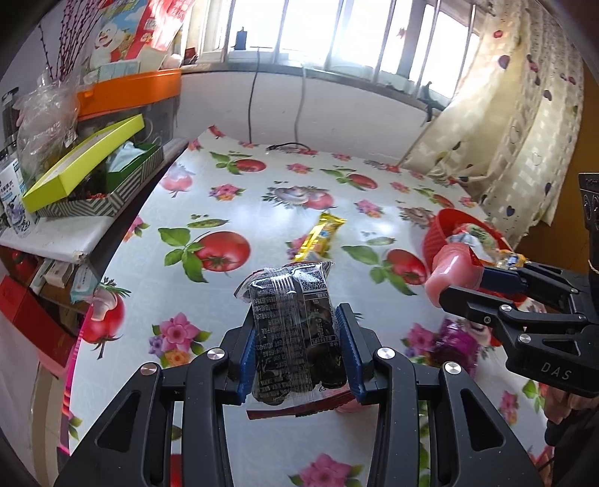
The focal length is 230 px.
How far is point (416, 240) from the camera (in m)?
0.347
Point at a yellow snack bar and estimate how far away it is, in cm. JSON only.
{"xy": [315, 247], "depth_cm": 25.9}
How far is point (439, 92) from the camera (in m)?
0.533
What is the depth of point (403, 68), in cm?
51.5
